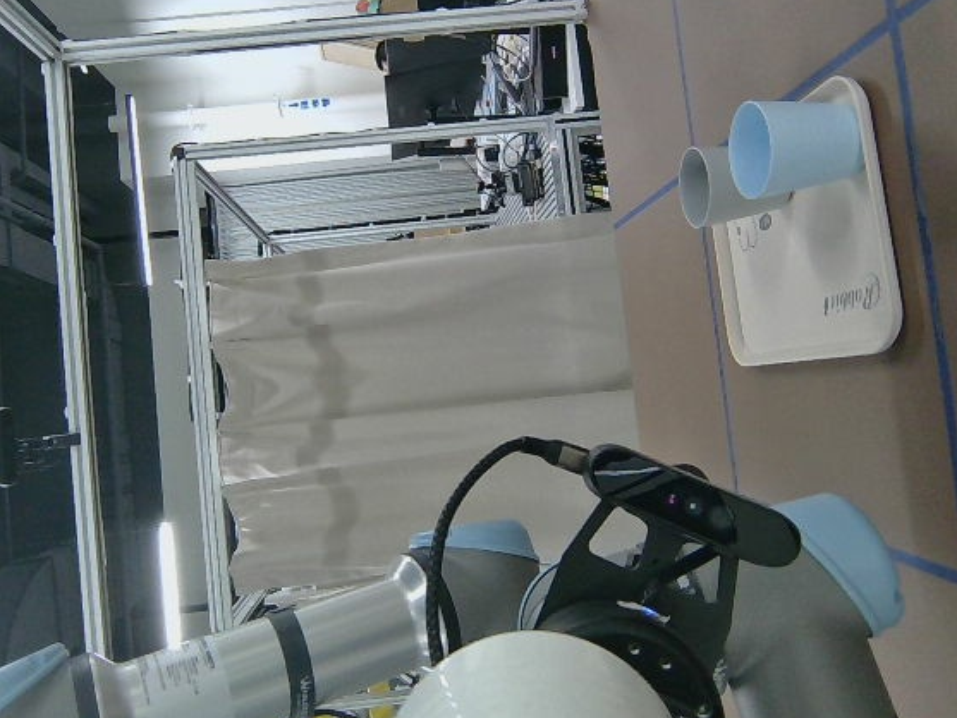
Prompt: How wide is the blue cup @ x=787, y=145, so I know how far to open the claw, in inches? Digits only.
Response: 2.6

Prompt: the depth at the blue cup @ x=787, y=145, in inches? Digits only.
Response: 23.2

